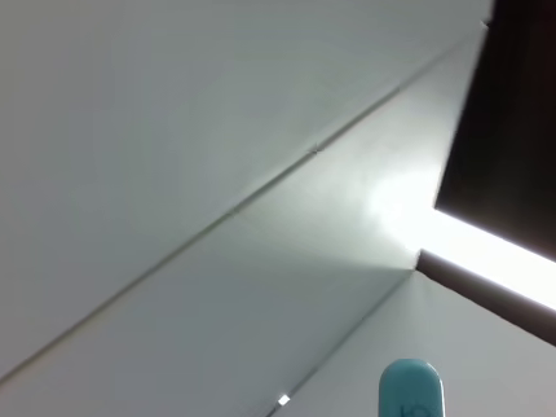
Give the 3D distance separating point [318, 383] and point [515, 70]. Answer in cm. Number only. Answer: 220.4
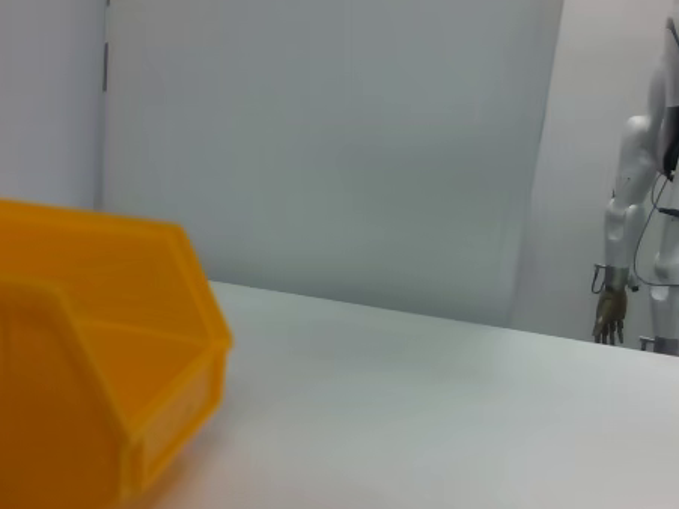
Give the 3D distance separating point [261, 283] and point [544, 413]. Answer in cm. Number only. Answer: 34.4
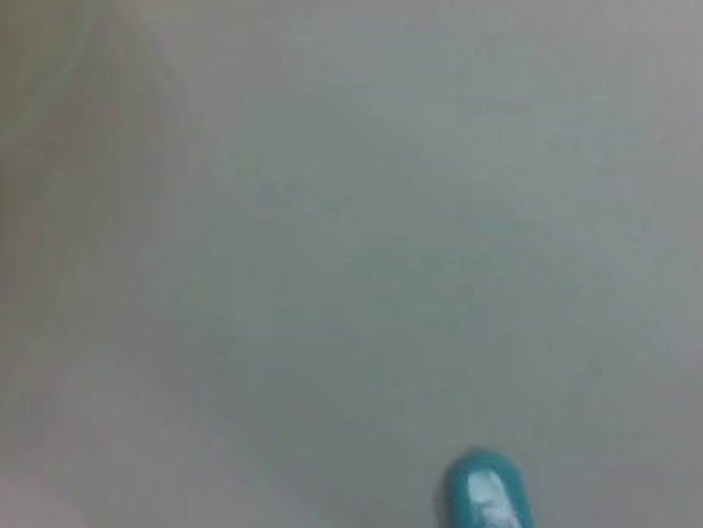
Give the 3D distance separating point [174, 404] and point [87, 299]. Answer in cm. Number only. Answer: 2.8
